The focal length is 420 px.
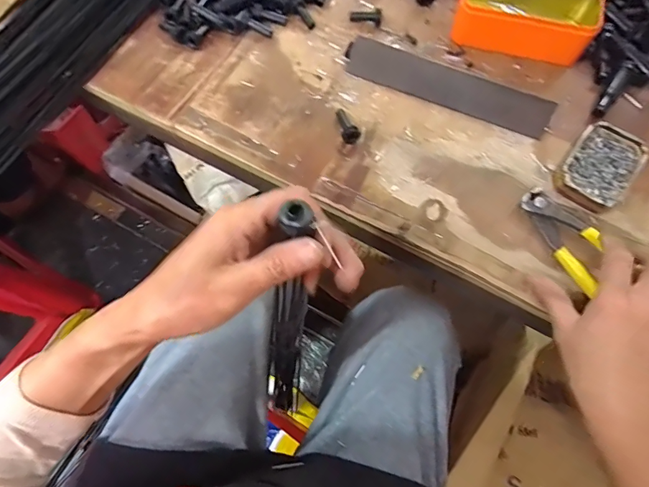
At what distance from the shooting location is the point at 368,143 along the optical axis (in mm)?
431

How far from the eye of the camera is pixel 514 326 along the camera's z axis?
2.539ft

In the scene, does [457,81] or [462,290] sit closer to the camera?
[457,81]

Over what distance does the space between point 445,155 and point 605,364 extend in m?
0.229

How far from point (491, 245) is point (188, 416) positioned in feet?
1.129

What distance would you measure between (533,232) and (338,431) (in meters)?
0.298

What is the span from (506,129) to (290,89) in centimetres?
23.3

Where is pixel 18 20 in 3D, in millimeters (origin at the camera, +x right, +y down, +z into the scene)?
(-330, -241, 452)

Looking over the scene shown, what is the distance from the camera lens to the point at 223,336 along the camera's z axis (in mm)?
448

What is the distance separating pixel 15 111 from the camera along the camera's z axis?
1.387 feet

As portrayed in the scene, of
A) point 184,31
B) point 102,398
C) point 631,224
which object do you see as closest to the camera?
point 102,398

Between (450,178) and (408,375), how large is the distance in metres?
0.225

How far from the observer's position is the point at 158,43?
0.469 metres

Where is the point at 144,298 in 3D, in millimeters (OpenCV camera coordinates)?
(-106, 32, 246)

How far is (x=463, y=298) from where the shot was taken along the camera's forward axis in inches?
42.32

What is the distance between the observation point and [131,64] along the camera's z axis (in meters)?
0.462

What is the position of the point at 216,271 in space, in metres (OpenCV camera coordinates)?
(-0.061, 0.016, 0.238)

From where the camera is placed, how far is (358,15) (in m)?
0.482

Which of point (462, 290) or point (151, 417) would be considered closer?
point (151, 417)

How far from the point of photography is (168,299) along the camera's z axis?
0.240 metres

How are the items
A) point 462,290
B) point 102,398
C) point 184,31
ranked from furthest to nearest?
point 462,290 → point 184,31 → point 102,398

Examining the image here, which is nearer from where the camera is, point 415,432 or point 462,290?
point 415,432

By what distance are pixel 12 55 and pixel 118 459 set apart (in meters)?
0.434
